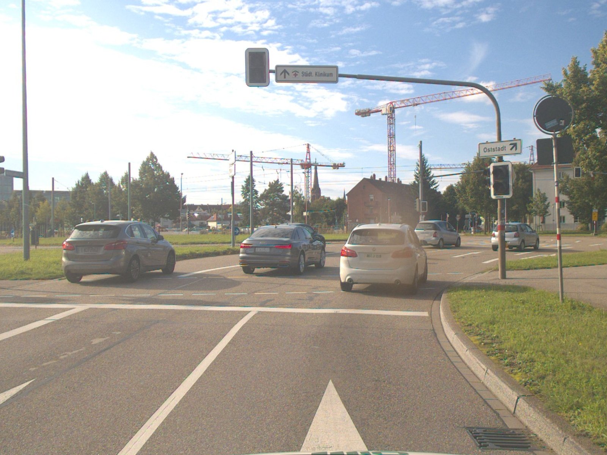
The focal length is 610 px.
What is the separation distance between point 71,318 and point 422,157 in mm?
50643

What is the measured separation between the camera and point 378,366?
268 inches

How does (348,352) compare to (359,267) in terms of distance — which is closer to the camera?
(348,352)

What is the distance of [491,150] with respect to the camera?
1722cm

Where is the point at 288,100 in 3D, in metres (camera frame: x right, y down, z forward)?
(-0.42, -3.38, 17.04)

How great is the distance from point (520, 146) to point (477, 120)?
147cm

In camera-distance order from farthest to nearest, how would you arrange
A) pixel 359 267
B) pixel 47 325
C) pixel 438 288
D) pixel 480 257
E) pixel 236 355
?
pixel 480 257 → pixel 438 288 → pixel 359 267 → pixel 47 325 → pixel 236 355

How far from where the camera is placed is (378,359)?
7154 mm

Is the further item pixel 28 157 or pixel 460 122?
pixel 28 157

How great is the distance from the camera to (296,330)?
8992 millimetres

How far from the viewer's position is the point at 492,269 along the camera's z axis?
787 inches

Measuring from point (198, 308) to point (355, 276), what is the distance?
12.4 ft

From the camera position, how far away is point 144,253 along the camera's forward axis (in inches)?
648

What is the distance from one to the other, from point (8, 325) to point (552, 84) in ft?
79.1

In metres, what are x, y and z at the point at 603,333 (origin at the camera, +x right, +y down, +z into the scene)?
(3.71, 1.25, 7.45)

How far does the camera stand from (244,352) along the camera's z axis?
7445 millimetres

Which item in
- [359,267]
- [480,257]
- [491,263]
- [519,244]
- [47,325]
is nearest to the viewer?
[47,325]

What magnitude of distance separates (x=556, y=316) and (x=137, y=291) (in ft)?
30.3

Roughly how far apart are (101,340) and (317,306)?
4.52m

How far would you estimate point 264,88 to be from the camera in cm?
1704

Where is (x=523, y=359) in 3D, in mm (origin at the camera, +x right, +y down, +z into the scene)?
(2258, 1288, 6201)

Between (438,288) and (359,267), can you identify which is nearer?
(359,267)

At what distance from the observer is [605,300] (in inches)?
430
